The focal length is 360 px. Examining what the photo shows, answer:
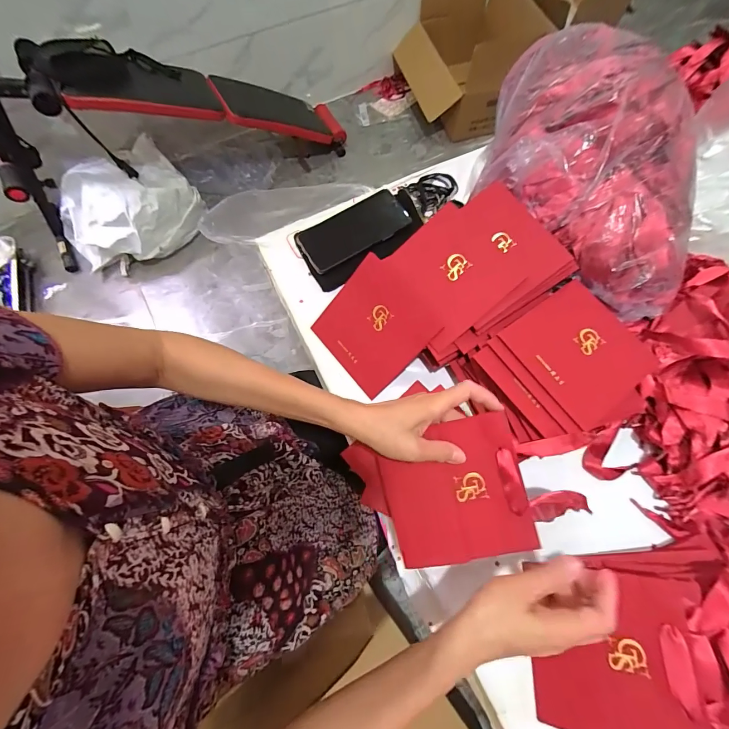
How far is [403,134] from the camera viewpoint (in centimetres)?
173.6

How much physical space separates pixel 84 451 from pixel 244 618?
0.925 feet

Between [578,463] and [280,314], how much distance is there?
3.963 feet

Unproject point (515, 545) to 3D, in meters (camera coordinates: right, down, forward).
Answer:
(0.151, 0.179, 0.354)

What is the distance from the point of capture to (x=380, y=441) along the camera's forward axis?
347mm

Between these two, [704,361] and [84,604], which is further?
[704,361]

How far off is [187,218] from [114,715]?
1.612 m

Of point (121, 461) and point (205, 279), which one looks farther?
point (205, 279)

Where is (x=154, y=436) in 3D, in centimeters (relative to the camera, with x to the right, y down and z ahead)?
(-20.9, 7.2, 36.5)

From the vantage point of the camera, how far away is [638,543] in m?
0.420

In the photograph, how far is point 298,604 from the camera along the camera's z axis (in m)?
0.465

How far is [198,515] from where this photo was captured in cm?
32.6

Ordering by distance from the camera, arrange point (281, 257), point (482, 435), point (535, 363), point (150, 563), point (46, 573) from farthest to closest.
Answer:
point (281, 257) > point (535, 363) > point (482, 435) > point (150, 563) > point (46, 573)

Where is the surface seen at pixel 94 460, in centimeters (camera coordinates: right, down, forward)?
(-18.1, 6.4, 24.6)

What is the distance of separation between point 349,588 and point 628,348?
0.484 metres

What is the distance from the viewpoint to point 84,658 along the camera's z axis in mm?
194

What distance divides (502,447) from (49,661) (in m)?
0.343

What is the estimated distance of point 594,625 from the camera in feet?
0.952

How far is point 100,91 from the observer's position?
1195mm

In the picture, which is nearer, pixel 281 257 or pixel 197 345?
pixel 197 345

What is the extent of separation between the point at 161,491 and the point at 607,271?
515 millimetres

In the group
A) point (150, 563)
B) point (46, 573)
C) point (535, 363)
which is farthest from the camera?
point (535, 363)

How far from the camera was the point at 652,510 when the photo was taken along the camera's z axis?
1.408 feet
